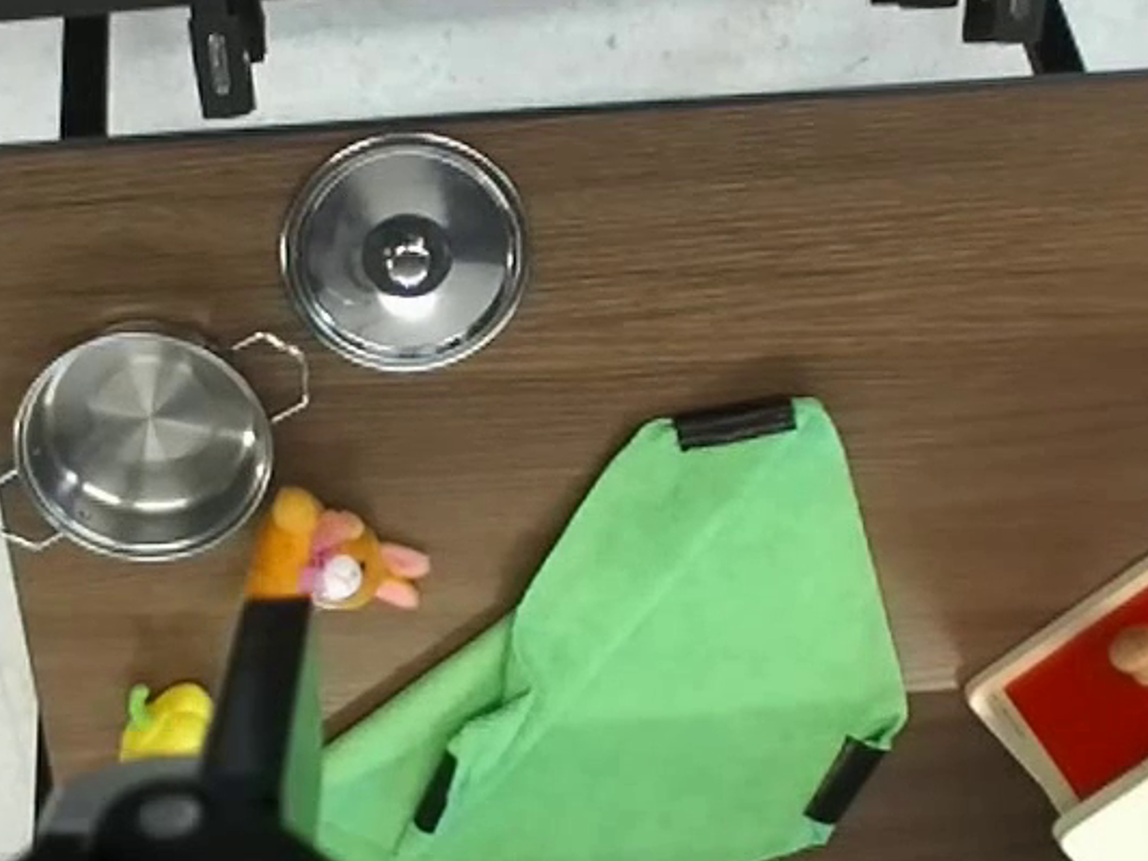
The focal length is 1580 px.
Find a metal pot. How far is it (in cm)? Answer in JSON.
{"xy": [143, 445], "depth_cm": 67.8}
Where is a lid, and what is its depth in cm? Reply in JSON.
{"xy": [406, 255], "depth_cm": 65.4}
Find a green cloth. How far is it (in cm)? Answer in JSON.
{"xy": [682, 641], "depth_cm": 75.2}
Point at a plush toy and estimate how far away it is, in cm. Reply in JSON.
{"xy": [329, 557], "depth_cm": 69.3}
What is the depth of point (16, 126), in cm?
129.5
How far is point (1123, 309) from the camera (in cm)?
69.0
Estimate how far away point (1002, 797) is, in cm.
81.6
